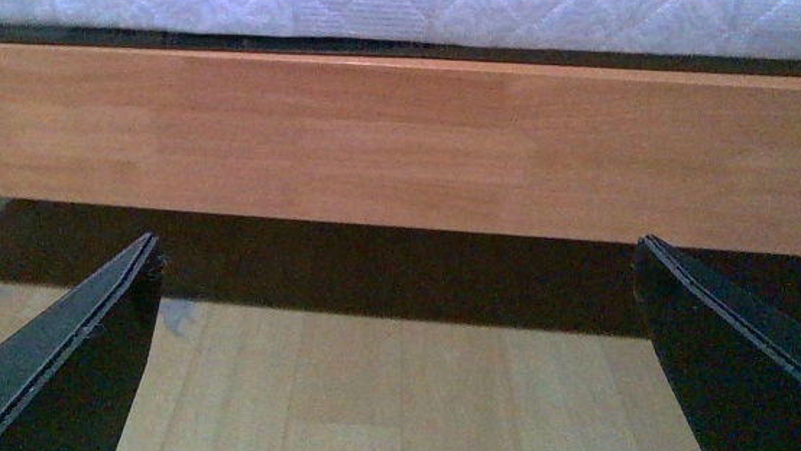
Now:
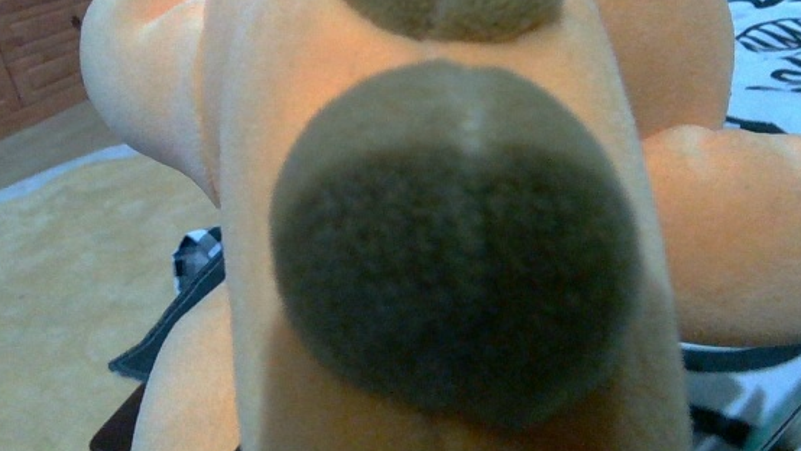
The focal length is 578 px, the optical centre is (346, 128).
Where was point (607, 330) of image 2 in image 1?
moved
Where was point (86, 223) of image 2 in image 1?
out of view
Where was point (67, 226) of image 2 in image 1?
out of view
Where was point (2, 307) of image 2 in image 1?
out of view
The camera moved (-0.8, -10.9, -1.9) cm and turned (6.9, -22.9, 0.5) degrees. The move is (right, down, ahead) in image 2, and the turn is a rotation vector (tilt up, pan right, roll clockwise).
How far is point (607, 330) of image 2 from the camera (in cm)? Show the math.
Same point in image 1: it moved, so can't triangulate
Estimated depth ≈ 8.8 cm
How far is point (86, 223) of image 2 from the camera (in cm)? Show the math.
Same point in image 1: out of view, so can't triangulate
Estimated depth ≈ 157.4 cm
